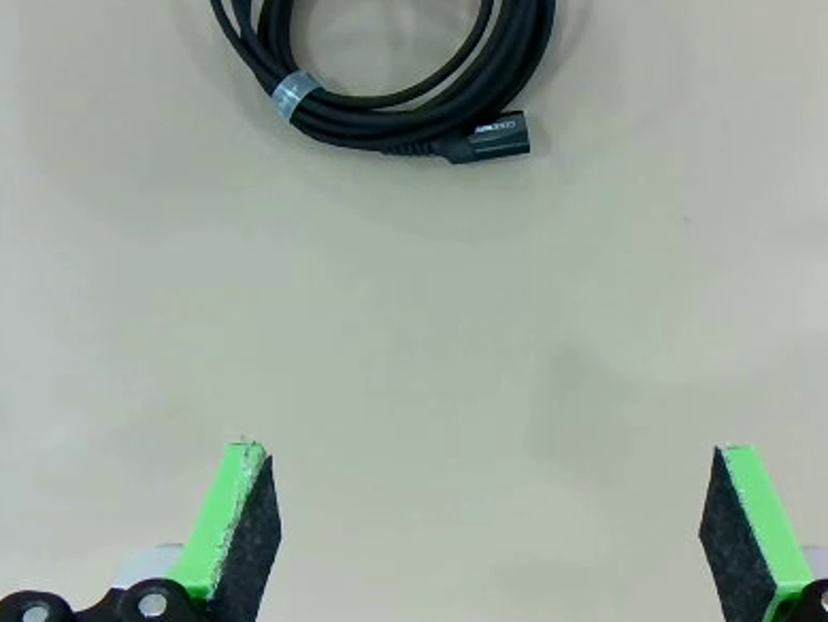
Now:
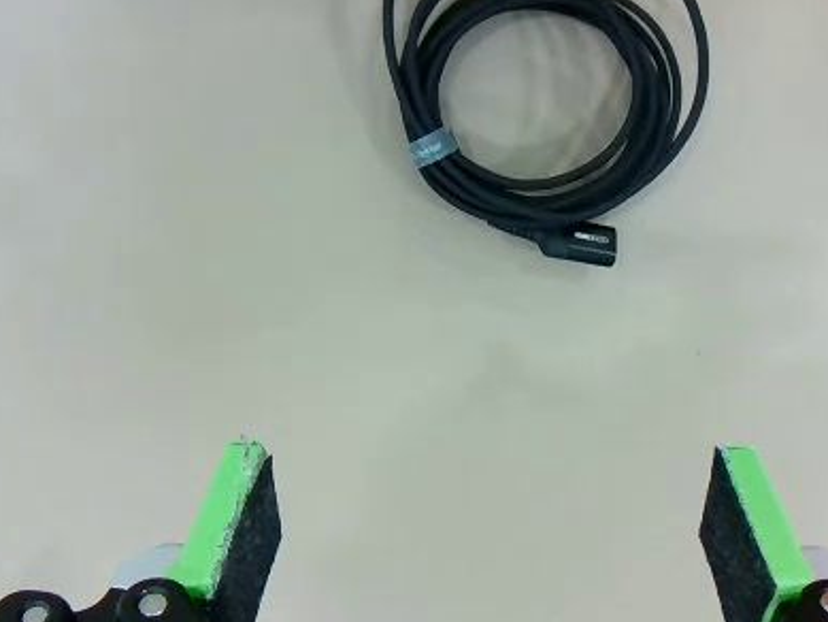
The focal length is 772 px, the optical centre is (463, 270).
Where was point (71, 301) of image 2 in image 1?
[21, 366]
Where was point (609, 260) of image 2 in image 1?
[524, 147]
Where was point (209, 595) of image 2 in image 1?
on the gripper
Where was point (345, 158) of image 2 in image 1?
[226, 143]
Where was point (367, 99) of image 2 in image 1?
[230, 80]
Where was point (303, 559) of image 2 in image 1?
[311, 575]
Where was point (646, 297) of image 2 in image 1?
[595, 177]
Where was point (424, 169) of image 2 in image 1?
[293, 118]
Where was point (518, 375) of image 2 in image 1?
[477, 307]
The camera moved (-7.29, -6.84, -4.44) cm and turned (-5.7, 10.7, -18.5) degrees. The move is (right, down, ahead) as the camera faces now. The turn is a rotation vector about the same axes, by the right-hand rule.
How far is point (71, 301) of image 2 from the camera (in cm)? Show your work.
In image 1: (21, 366)
Lens distortion: too large to triangulate
Estimated depth ≈ 29.3 cm
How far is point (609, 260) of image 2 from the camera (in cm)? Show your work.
In image 1: (524, 147)
Lens distortion: small
With the camera's turn undone = (524, 147) rotated by (5.7, -10.7, 18.5) degrees = (431, 71)
Shift in y = 71 − 260 = -189 px
Pixels from centre = 71 − 270 = -199 px
Depth = (focal length × move down − pixels from centre × move ahead) / shift = (772 × (-6.84) − (-199) × (-4.44)) / (-189) = (-5280.48 − 883.56) / (-189) = -6164.04 / (-189) = 32.6 cm
